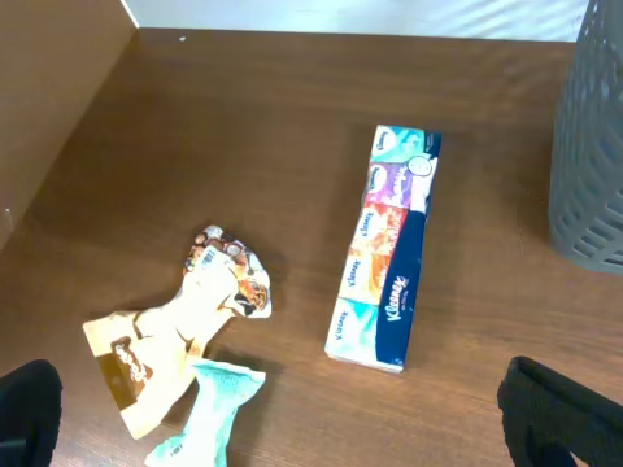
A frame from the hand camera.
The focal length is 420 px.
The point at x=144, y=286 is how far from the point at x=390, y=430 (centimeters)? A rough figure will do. 33 centimeters
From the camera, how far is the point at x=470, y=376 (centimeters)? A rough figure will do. 41 centimeters
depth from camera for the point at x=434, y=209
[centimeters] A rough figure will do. 50 centimeters
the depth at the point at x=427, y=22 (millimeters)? 608 millimeters
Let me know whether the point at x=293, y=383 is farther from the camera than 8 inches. Yep
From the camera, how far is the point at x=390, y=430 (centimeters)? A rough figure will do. 41 centimeters
